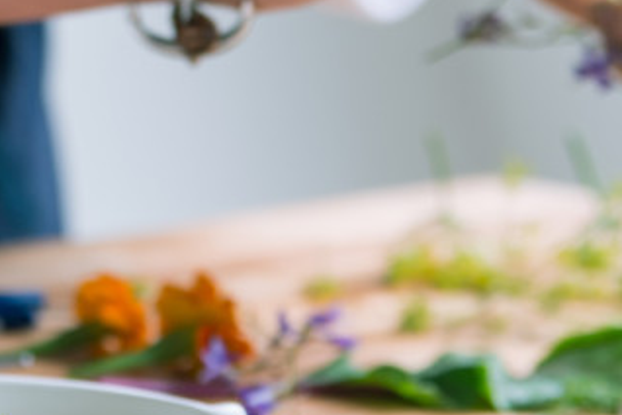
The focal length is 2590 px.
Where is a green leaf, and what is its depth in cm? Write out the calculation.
Location: (441, 384)
Endpoints: (306, 376), (562, 392)
Size in pixels = sqrt((562 - 306)^2 + (392 - 376)^2) = 256 px
Real size: about 8.3 cm
Depth = focal length * real size / size in pixels = 2590 * 8.3 / 256 = 84.0 cm
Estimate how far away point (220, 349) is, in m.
0.860
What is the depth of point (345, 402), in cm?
85.2
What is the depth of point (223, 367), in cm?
86.1
